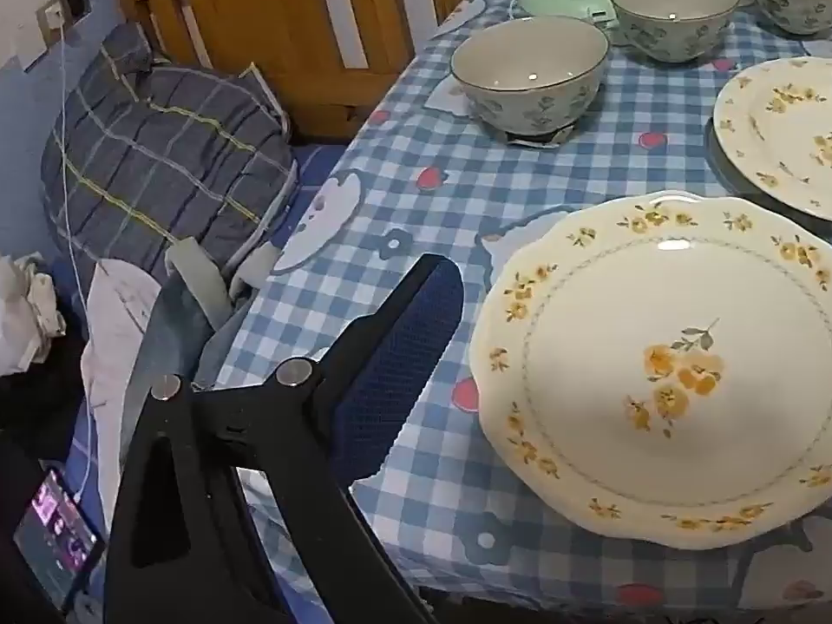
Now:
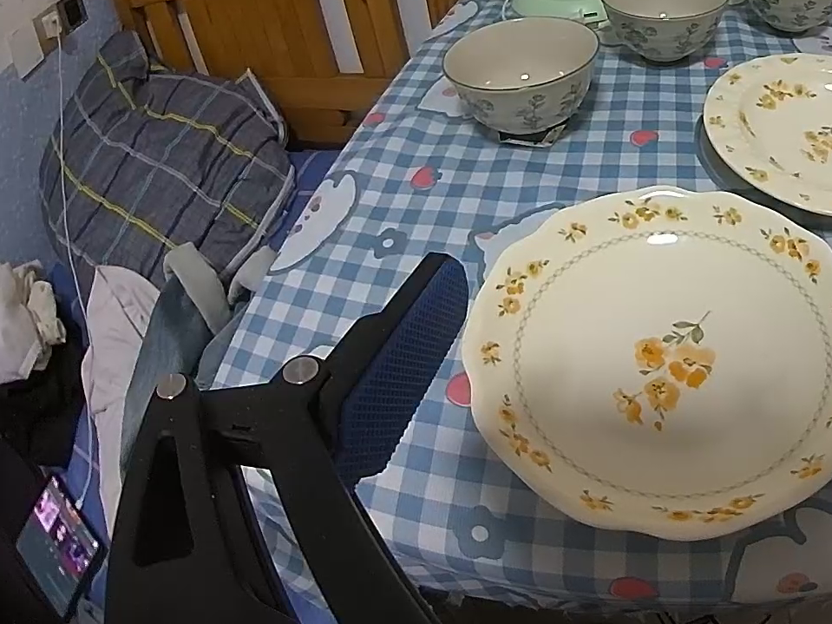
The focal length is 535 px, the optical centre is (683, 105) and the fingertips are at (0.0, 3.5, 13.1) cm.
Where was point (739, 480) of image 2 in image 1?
[748, 488]
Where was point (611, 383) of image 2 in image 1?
[619, 390]
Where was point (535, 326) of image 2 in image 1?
[543, 331]
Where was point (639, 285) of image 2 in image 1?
[648, 291]
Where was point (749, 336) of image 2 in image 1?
[758, 343]
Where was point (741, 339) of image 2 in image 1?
[750, 347]
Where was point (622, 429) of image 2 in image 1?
[630, 436]
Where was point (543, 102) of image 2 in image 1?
[552, 104]
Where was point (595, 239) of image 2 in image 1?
[604, 243]
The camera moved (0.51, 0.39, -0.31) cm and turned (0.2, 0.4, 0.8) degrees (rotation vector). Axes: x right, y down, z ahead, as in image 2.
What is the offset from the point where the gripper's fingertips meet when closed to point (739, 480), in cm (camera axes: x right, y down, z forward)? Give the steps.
In image 1: (748, 488)
Lens distortion: too large to triangulate
Depth by eye ≈ 20.2 cm
Right of the camera ≈ 2.6 cm
Down from the camera ≈ 17.3 cm
From the fingertips = (right, down, depth) − fingertips = (2.6, 17.3, 20.2) − (0.0, 3.5, 13.1) = (2.6, 13.8, 7.1) cm
Between the fingers? no
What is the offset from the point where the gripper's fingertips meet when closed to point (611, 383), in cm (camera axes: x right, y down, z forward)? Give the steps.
In image 1: (619, 390)
Lens distortion: too large to triangulate
Depth by eye ≈ 25.3 cm
Right of the camera ≈ -3.8 cm
Down from the camera ≈ 14.6 cm
From the fingertips = (right, down, depth) − fingertips = (-3.8, 14.6, 25.3) − (0.0, 3.5, 13.1) = (-3.8, 11.1, 12.2) cm
Between the fingers? no
